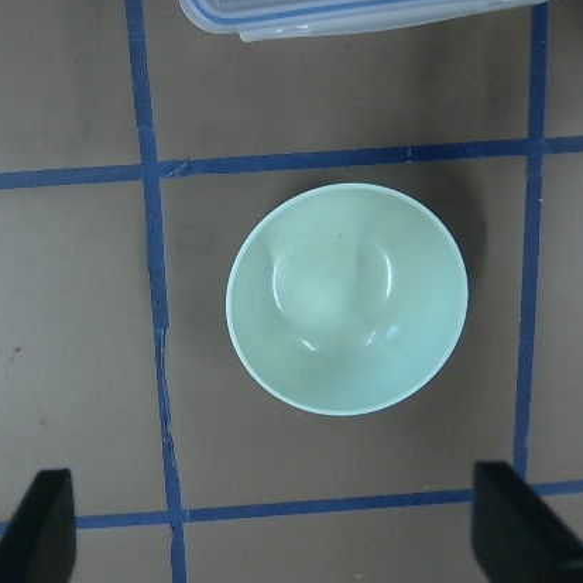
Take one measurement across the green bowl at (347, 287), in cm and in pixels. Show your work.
Physical size ≈ 13.4 cm
Edge pixels: (232, 337), (461, 261)
Apparent size = √((461 − 232)² + (337 − 261)²) = 241 px
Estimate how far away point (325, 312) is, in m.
0.415
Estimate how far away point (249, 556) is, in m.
0.462
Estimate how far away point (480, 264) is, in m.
0.415
